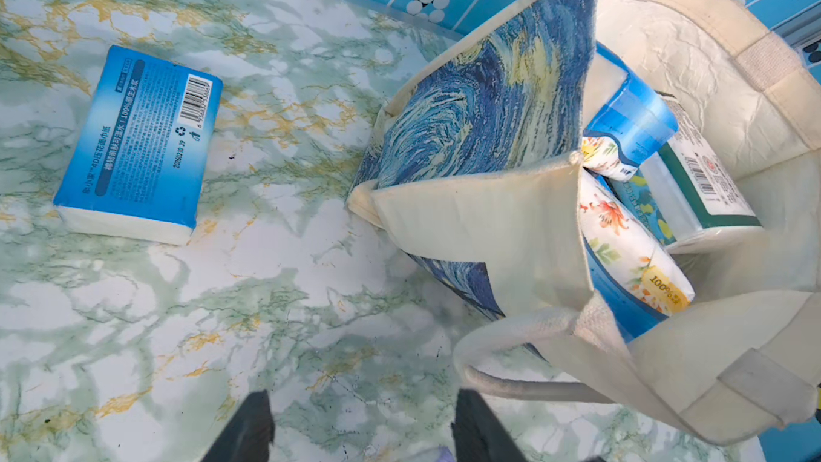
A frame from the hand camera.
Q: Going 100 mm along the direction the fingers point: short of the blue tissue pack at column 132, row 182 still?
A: Yes
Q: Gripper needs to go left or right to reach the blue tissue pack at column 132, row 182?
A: Left
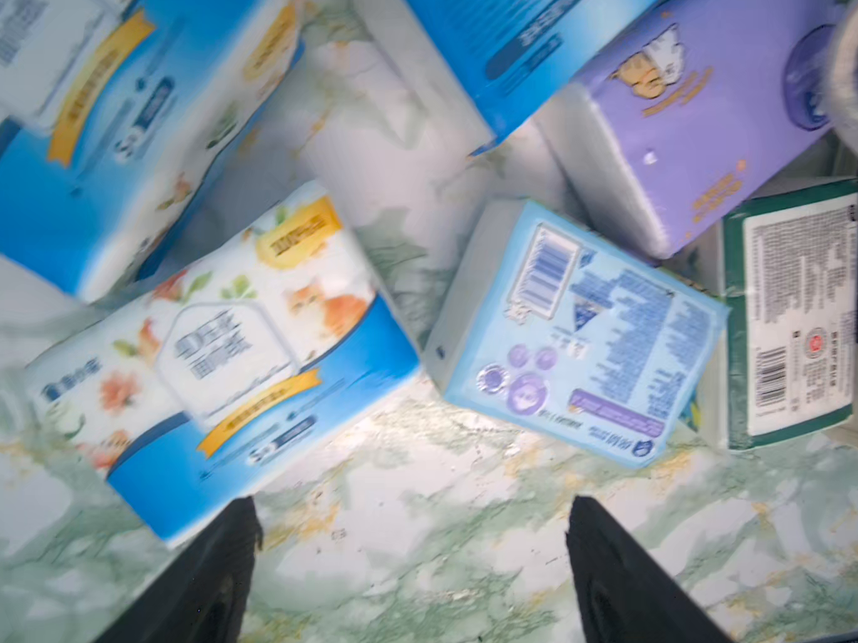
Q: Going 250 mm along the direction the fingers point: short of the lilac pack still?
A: No
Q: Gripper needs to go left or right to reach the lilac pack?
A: Right
